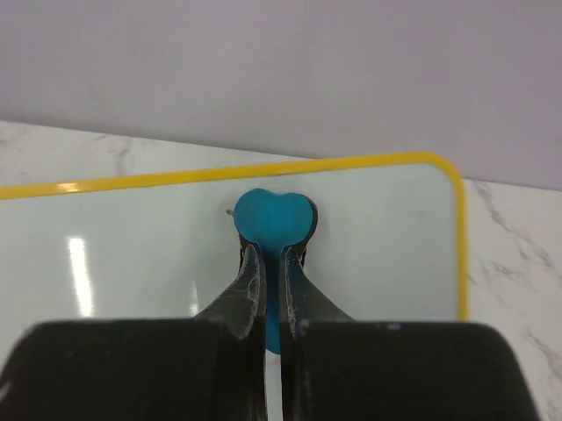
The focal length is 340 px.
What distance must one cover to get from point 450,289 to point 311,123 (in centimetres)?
23.8

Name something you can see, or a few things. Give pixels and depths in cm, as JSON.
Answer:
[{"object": "board", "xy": [378, 246], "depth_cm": 17.1}, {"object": "blue heart-shaped eraser", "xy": [274, 217], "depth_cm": 14.1}]

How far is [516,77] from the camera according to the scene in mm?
284

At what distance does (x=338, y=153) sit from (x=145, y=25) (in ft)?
0.77

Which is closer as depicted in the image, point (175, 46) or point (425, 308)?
point (425, 308)

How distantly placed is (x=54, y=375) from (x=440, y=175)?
176 millimetres

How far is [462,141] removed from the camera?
0.36m

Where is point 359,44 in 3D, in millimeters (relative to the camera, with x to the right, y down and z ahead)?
(65, -136, 278)

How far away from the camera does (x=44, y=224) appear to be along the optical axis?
15.2 cm

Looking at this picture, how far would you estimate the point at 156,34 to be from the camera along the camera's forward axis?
0.974 ft

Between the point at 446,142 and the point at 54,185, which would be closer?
the point at 54,185

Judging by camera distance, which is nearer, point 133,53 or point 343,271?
point 343,271

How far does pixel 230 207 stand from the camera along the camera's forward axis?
0.16m

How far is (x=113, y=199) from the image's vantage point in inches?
6.06

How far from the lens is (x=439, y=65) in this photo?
0.28 meters

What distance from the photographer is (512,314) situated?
323 millimetres

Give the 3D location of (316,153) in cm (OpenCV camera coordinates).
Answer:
(4.4, -6.9, 40.8)

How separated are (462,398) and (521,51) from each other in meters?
0.32
